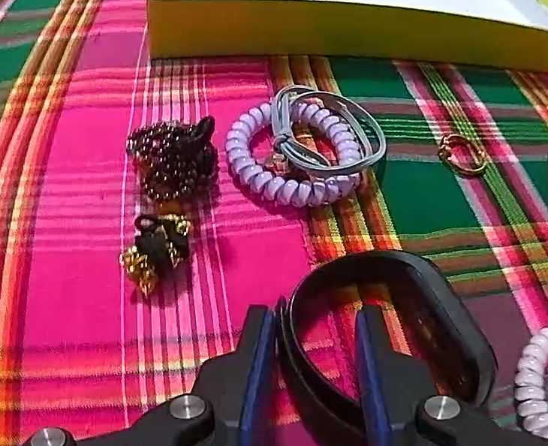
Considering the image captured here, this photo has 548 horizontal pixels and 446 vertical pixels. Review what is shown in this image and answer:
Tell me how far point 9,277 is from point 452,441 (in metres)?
0.138

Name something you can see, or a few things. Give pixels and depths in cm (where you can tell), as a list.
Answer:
- black band bracelet [400,275]
- yellow box [370,35]: 21.9 cm
- plaid cloth [40,200]: 15.6 cm
- lilac coil bracelet [291,155]
- gold ring [464,155]

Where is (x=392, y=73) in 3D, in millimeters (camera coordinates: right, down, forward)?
(61, -77, 225)

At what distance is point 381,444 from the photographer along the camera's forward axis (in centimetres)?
7.4

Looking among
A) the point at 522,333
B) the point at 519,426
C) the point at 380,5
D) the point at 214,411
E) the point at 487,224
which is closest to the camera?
the point at 214,411

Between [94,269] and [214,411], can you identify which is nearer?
[214,411]

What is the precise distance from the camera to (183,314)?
13.7 centimetres

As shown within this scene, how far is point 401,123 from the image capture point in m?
0.202

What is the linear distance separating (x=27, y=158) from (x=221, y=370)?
12.8cm

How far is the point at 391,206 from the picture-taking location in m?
0.170

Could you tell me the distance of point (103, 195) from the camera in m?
0.161

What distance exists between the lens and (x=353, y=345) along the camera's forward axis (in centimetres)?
13.4

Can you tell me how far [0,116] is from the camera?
0.182m

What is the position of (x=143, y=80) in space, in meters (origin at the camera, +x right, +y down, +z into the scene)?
(-0.062, -0.066, 0.203)

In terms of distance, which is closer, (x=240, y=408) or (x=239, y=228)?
(x=240, y=408)

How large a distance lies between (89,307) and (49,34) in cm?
17.5

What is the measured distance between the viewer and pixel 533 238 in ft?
0.546

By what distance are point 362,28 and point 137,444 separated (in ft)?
0.688
